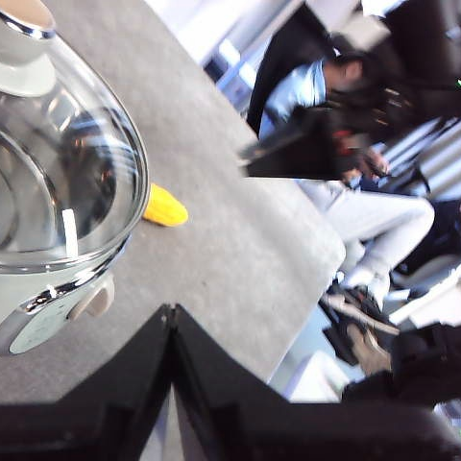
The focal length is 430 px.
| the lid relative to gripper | left 0.137 meters, up 0.000 meters, forward 0.241 meters |
